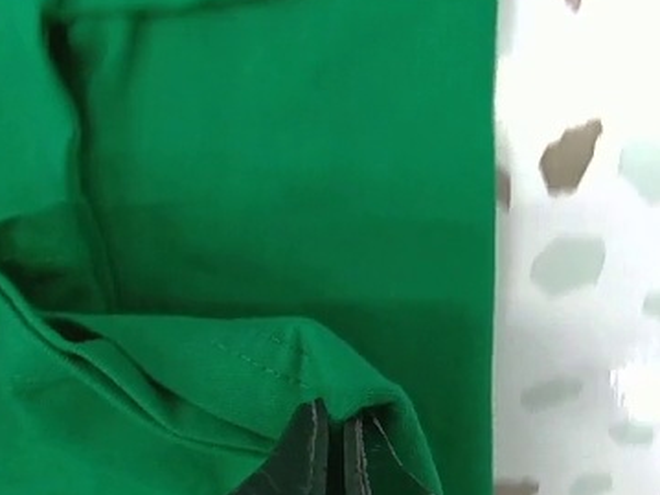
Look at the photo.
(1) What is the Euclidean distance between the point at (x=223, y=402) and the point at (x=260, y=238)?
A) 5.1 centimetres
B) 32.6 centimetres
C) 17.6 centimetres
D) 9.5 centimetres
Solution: A) 5.1 centimetres
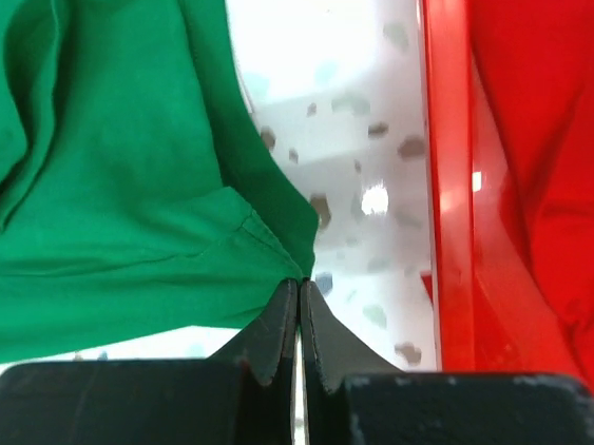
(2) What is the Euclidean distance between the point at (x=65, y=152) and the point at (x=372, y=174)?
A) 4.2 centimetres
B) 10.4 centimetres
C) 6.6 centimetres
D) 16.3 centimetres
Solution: D) 16.3 centimetres
